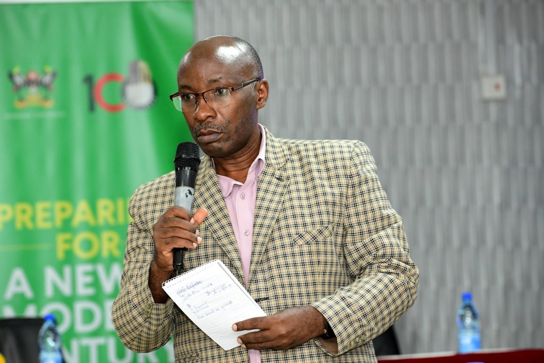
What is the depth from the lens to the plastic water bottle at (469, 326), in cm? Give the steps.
Edge pixels: (468, 292), (469, 352)
Real span parallel to the image plane ≈ 32.7 cm
Span in the image = sqrt((469 - 468)^2 + (352 - 292)^2) = 60 px
Focal length ≈ 1320 px
Distance from the camera = focal length * real span / span in the image = 1320 * 32.7 / 60 = 719.4 cm
